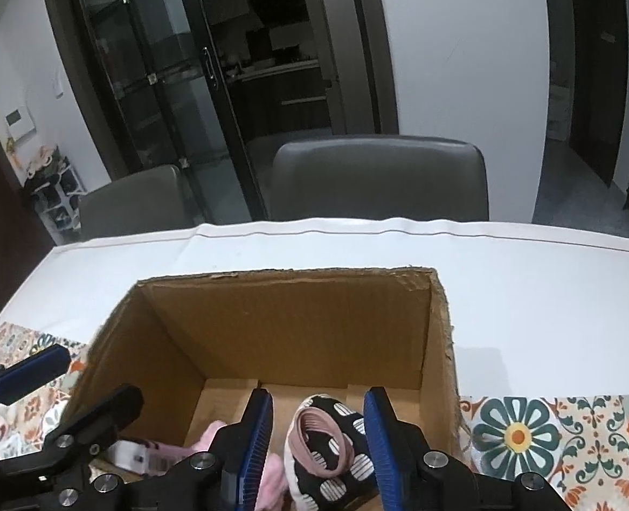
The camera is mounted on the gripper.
Q1. Check if pixel (366,452) is closer to camera than pixel (544,204). Yes or no?
A1. Yes

Q2. Where along the depth axis is pixel (575,441), counting from the camera?
A2. Approx. 0.196 meters

Q3. Compute the depth of pixel (351,103) in camera coordinates.
A3. Approx. 1.350 meters

Q4. Please tell me the depth of pixel (124,366) as seen from the camera.
A4. Approx. 0.219 meters

Q5. Checking: how far is pixel (528,243) from my camera right now?
A5. Approx. 0.418 meters

Q6. Guess how far pixel (413,57) is from the lens.
A6. Approx. 0.996 meters

